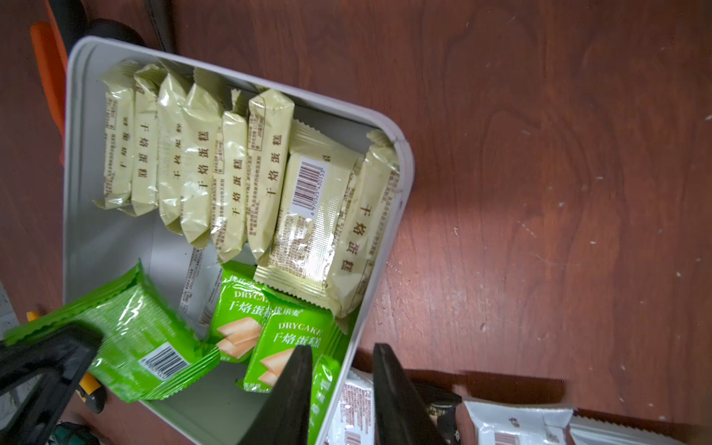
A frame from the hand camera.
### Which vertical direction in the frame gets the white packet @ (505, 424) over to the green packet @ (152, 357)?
up

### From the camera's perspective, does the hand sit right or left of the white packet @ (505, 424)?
left

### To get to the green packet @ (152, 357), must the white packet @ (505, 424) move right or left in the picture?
left

